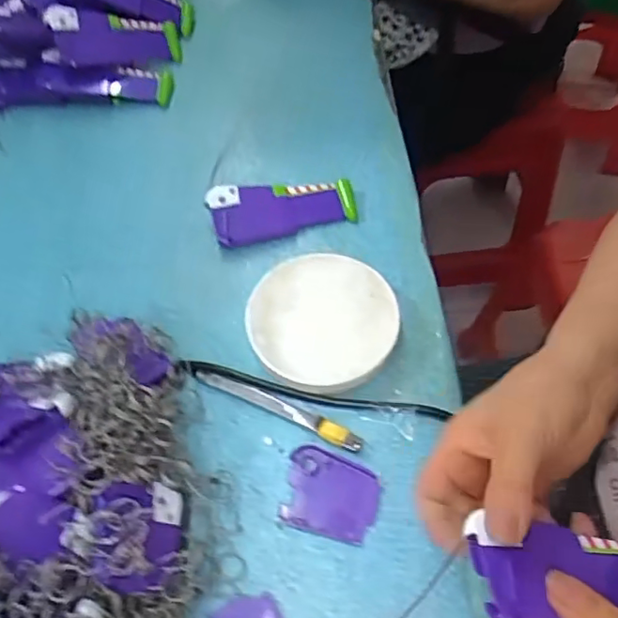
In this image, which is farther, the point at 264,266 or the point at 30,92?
the point at 30,92

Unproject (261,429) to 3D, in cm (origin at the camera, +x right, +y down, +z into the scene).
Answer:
(-3.3, 8.4, 41.3)

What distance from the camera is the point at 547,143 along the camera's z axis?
2.964 feet

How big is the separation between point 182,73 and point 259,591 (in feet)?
1.589

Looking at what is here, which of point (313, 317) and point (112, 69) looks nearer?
point (313, 317)

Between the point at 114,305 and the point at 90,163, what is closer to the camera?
the point at 114,305

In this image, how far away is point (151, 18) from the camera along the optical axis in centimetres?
60.6

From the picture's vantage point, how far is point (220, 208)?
1.597ft

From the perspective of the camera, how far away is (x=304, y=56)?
616 millimetres

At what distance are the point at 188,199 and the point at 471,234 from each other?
3.557ft

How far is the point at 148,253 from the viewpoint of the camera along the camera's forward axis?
488 millimetres

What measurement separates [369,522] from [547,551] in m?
0.122

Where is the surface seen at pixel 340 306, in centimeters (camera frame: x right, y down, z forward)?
(2.3, -0.2, 43.0)

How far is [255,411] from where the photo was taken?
418 mm

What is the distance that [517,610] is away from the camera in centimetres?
25.7

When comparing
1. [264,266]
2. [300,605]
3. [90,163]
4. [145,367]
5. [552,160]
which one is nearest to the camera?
[300,605]

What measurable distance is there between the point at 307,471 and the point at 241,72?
414 millimetres

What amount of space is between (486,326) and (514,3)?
724 millimetres

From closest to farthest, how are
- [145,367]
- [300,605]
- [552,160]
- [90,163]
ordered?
[300,605] → [145,367] → [90,163] → [552,160]

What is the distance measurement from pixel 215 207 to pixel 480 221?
3.615 feet

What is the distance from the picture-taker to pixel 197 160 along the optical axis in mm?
553

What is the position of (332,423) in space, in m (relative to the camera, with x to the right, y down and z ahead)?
(0.016, 0.078, 0.401)

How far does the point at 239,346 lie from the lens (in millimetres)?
448
